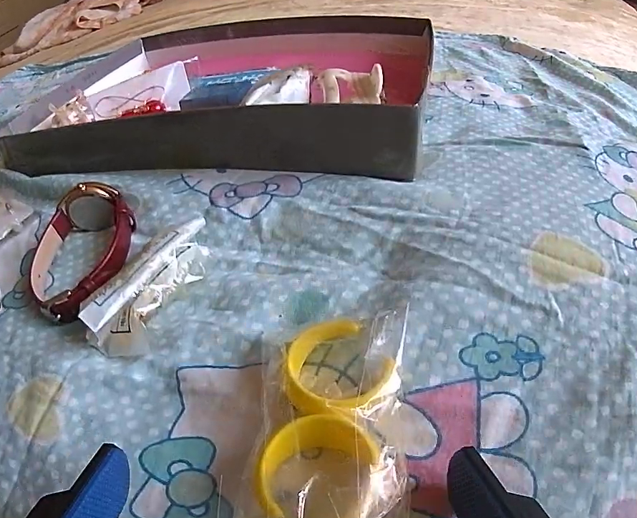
Figure out whether the surface at (513, 255) or the surface at (9, 114) is nearer the camera.
the surface at (513, 255)
Depth of the surface at (16, 449) from the viewer?
12.9 cm
farther from camera: the surface at (276, 27) or the surface at (348, 99)?
the surface at (276, 27)
Which is closest to the camera between the surface at (117, 65) and the surface at (308, 150)?
the surface at (308, 150)
Tell me the distance between the surface at (348, 99) and the surface at (513, 255).
12.0 cm
Between the surface at (308, 150) and the surface at (117, 65), what's the distance?
30.2 cm
